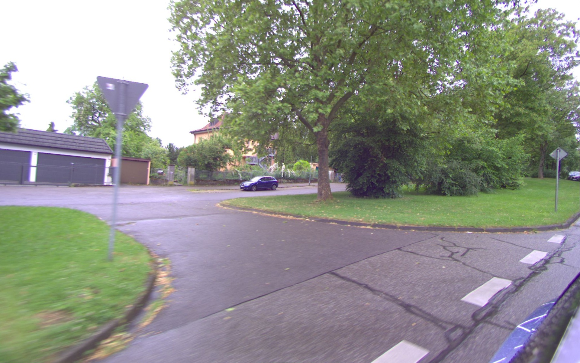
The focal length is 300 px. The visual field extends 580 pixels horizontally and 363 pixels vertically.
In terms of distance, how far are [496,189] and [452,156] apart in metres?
3.94

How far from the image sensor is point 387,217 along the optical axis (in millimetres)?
9898

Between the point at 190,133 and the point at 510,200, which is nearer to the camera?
the point at 510,200

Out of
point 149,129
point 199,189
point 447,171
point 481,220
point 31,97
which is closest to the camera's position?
point 481,220

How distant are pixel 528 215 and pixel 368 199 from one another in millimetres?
7493

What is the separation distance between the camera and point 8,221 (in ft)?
29.6

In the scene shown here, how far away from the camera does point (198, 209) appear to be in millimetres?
14911

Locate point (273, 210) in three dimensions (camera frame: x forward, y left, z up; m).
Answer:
(13.10, 0.56, -1.37)

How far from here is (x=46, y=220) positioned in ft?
30.2

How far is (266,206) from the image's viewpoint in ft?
46.2

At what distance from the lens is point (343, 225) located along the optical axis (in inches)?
375

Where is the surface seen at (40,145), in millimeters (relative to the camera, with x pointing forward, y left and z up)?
(25518, 20942, 2683)

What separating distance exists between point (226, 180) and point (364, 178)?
62.1 feet

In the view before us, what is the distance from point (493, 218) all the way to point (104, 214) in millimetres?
14351

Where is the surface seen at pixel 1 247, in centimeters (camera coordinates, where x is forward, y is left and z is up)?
(585, 556, -131)

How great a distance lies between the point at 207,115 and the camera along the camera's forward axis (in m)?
16.0

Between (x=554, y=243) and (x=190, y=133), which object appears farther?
(x=190, y=133)

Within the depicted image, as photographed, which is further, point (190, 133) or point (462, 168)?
point (190, 133)

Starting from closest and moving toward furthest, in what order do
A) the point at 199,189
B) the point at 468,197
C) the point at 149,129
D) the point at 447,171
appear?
the point at 468,197 → the point at 447,171 → the point at 199,189 → the point at 149,129

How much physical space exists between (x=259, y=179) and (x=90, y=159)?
16.1m

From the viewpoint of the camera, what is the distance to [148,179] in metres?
30.1

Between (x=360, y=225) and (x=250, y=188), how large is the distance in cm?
2051

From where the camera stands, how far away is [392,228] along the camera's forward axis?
904 centimetres
